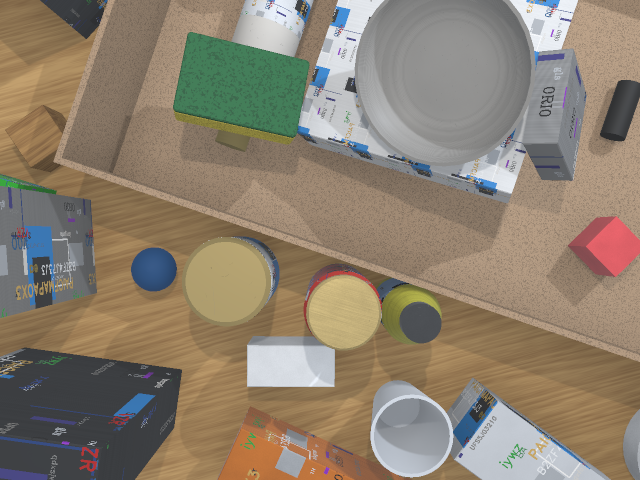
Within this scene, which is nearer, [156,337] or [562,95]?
[562,95]

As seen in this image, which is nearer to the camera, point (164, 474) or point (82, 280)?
point (82, 280)

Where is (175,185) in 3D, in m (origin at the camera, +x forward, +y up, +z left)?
(0.592, 0.054, 0.144)

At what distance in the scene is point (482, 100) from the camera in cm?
47.9

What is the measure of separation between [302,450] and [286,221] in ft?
0.713

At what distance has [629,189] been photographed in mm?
592

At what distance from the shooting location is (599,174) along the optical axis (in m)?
0.592

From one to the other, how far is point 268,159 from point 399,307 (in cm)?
21.5

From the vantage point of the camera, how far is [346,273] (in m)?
0.467

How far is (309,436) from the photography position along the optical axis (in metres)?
0.586

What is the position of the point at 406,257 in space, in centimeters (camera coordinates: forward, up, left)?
(59.2, -1.7, -8.6)

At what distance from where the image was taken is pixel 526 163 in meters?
0.591

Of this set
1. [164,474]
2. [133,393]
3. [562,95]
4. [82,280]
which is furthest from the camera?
[164,474]

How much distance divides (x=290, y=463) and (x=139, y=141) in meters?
0.341

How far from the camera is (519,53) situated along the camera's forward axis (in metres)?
0.442

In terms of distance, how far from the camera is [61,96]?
594mm

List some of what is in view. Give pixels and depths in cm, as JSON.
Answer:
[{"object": "jar", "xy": [342, 307], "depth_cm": 44.9}, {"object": "box", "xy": [289, 362], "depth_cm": 54.6}]

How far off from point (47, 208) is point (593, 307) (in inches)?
20.47
